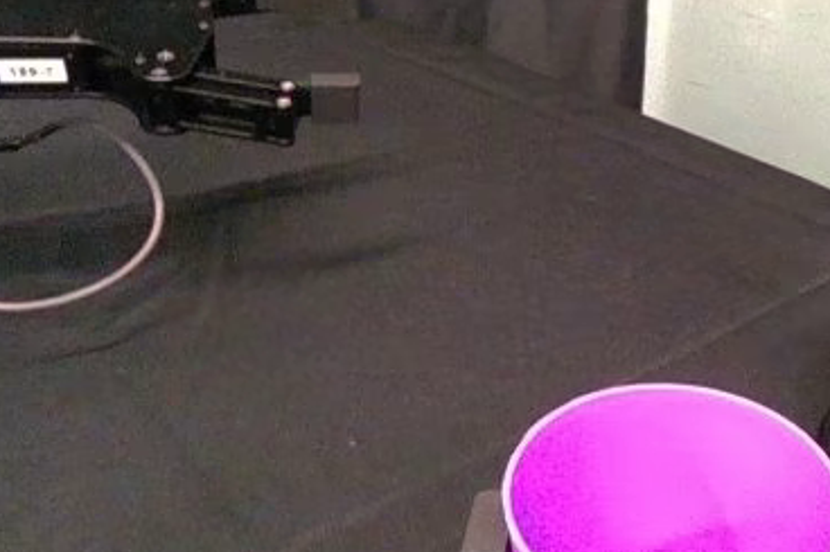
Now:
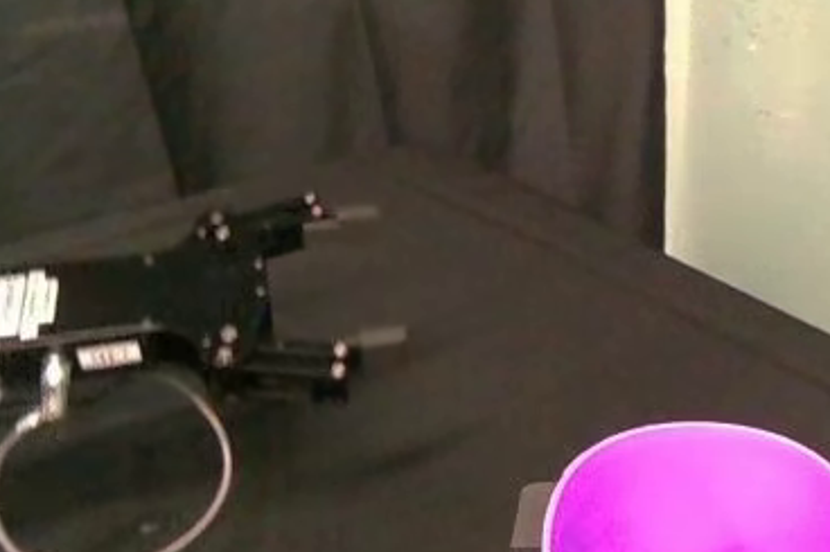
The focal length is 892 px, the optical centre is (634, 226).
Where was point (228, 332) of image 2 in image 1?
[165, 54]
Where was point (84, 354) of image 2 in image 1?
[2, 66]
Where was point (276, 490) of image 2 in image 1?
[214, 273]
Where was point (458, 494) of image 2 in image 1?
[411, 284]
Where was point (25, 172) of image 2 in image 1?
out of view
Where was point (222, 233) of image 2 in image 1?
out of view
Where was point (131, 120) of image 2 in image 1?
out of view
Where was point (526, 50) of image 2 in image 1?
out of view
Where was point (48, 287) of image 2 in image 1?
out of view
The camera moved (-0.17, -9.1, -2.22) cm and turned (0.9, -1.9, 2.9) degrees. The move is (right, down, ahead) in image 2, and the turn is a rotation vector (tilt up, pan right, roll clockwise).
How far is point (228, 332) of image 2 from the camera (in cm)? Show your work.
Match in image 1: (165, 54)
Lens distortion: small
Corrected for the turn = (165, 54) rotated by (-0.9, 1.9, -2.9) degrees = (196, 94)
Parallax in y = 94 − 332 = -238 px
Pixels from centre = 94 − 226 = -132 px
Depth = (focal length × move down − pixels from centre × move ahead) ÷ parallax = (892 × (-9.1) − (-132) × (-2.22)) ÷ (-238) = (-8117.2 − 293.04) ÷ (-238) = -8410.24 ÷ (-238) = 35.3 cm
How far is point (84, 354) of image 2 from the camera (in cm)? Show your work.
Match in image 1: (2, 66)
Lens distortion: too large to triangulate
Depth by eye ≈ 34.0 cm
